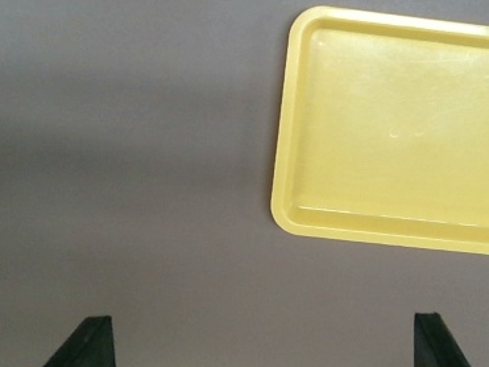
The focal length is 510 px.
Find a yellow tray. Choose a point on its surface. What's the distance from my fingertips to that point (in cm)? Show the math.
Where the fingertips would meet: pixel (264, 324), depth ~ 16.4 cm
Yellow tray: pixel (425, 128), depth ~ 60.5 cm
Ahead = object depth - fingertip depth = 60.5 - 16.4 = 44.1 cm
Right of the fingertips ~ 16.1 cm
Down from the fingertips ~ -7.1 cm
Straight-line distance = sqrt(ahead**2 + right**2 + down**2) = sqrt(44.1**2 + 16.1**2 + (-7.1)**2) = 47.5 cm
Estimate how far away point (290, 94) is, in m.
0.576
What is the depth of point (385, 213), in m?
0.626
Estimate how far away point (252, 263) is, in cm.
63.8
